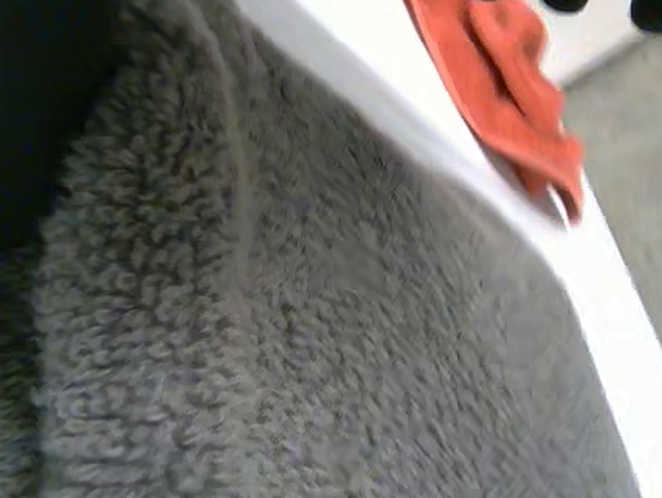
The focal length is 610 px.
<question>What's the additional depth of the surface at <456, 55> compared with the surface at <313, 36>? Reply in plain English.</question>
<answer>I'd say 132 mm.</answer>
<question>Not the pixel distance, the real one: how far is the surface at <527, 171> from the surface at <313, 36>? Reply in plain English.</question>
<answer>The distance is about 216 mm.</answer>
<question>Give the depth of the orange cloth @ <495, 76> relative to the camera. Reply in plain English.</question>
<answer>It's 482 mm away.</answer>
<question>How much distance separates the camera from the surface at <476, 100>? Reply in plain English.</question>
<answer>464 mm, roughly.</answer>
